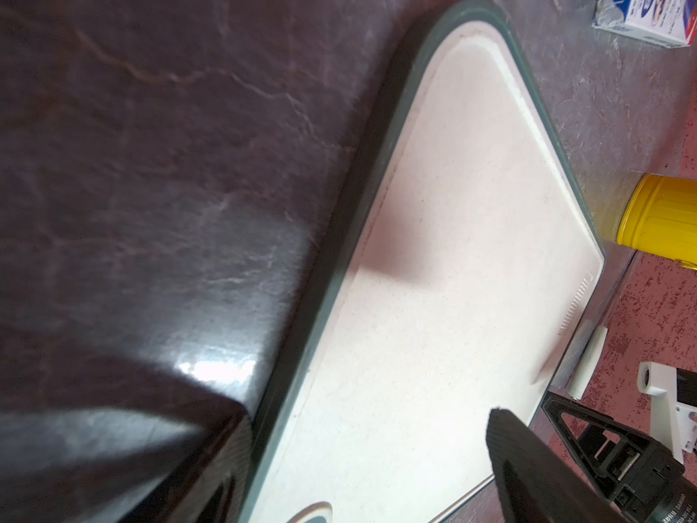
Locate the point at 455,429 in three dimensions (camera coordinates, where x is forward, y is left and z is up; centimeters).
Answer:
(18.9, -7.1, -10.4)

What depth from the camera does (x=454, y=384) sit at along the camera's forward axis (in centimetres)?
16.4

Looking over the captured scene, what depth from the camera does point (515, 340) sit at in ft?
0.713

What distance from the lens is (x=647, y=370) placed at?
0.964ft

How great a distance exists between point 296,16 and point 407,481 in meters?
0.205

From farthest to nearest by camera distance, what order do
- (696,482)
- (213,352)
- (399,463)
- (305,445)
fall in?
1. (696,482)
2. (399,463)
3. (305,445)
4. (213,352)

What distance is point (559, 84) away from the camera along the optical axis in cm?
14.9

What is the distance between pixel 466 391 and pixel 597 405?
692 millimetres

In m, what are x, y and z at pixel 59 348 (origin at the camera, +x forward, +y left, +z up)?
(0.065, 0.060, -0.017)

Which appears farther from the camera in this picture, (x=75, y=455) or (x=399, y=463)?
(x=399, y=463)

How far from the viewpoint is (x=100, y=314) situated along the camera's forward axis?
0.221 ft

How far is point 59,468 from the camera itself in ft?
0.240

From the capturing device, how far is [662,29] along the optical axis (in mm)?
172

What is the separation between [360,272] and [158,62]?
0.070 metres

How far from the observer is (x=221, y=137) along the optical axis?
69 millimetres

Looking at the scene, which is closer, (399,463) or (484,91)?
(484,91)

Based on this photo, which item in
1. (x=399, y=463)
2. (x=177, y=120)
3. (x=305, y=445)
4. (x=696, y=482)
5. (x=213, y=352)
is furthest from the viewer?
(x=696, y=482)

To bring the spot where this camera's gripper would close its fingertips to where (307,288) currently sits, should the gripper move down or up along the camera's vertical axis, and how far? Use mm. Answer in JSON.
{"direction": "up", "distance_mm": 41}

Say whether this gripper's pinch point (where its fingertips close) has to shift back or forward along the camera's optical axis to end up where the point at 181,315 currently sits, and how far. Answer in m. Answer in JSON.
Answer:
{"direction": "back", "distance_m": 0.018}

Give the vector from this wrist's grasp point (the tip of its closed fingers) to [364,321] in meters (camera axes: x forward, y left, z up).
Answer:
(0.014, 0.001, 0.029)

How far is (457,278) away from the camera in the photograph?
0.433 feet

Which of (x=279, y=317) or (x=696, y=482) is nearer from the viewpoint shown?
(x=279, y=317)

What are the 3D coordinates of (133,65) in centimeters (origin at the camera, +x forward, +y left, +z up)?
(5.7, 4.0, 3.4)

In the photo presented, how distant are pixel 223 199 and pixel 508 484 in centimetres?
10.6

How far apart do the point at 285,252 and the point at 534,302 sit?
0.689 ft

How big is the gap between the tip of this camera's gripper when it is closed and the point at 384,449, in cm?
5.9
